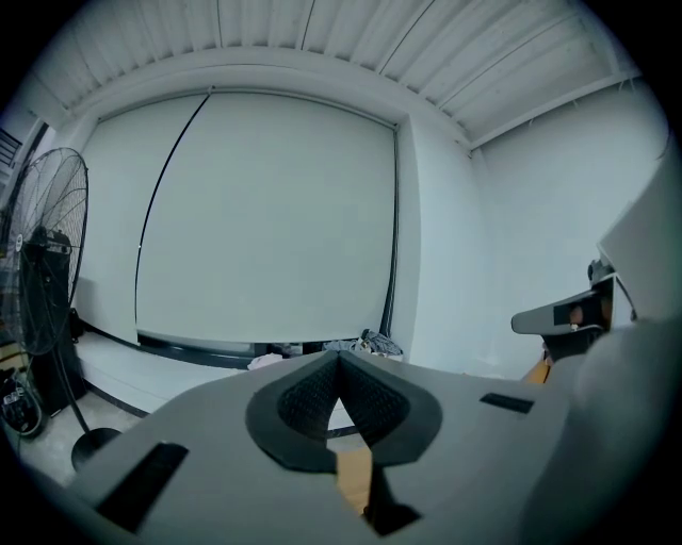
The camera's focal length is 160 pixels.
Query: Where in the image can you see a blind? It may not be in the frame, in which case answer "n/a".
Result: column 268, row 212
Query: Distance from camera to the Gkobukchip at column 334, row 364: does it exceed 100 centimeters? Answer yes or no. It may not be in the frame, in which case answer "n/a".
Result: n/a
